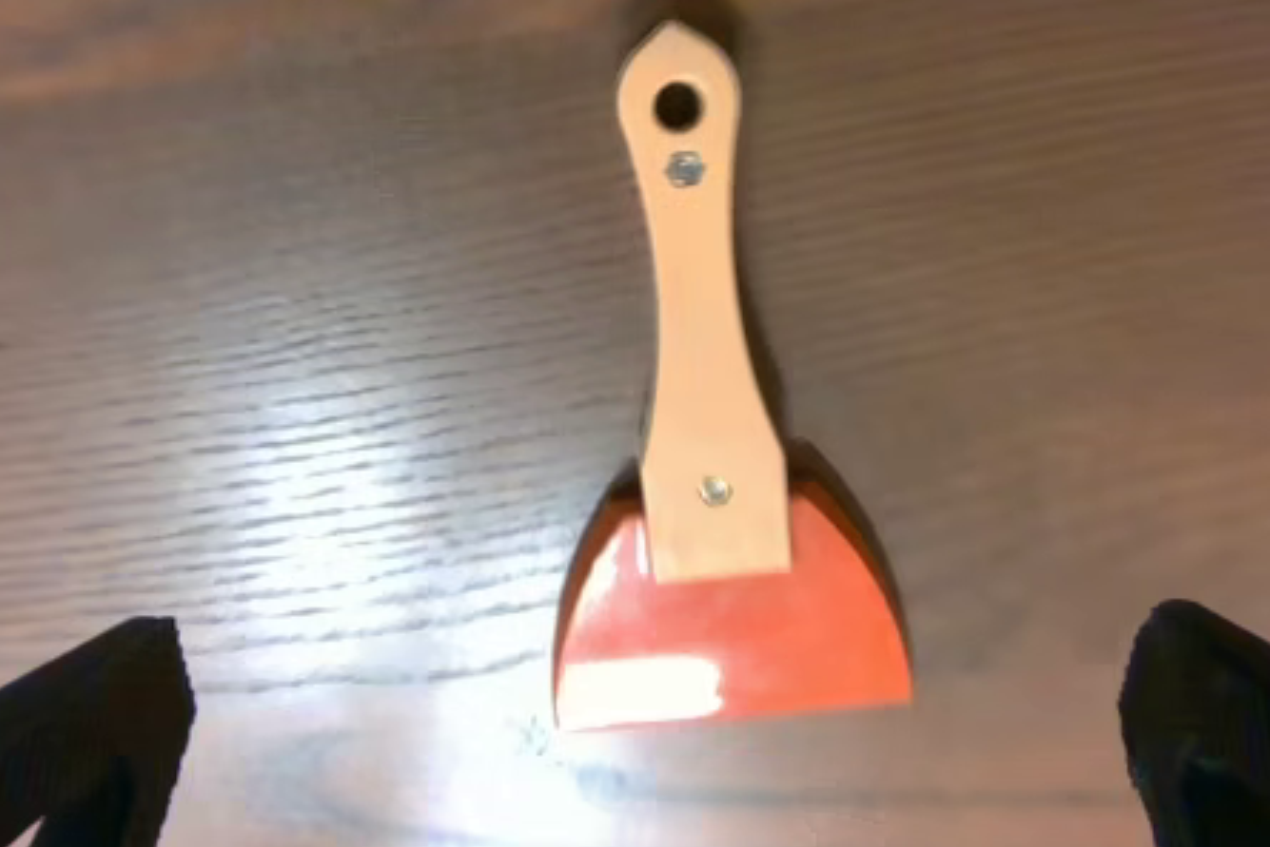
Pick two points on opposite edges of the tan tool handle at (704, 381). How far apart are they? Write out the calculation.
Physical span ≈ 12.7 cm
Edge pixels: (672, 23), (722, 574)
Span in pixels = √((722 − 672)² + (574 − 23)²) = 553 px
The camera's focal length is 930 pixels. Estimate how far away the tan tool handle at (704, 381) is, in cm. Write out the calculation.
Depth = focal length × physical span ÷ span in pixels = 930 × 12.7 ÷ 553 = 21.4 cm
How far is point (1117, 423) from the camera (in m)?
0.230
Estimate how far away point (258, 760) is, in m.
0.265
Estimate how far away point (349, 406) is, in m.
0.228
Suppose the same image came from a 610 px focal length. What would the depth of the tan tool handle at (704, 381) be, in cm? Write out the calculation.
Depth = focal length × physical span ÷ span in pixels = 610 × 12.7 ÷ 553 = 14.0 cm
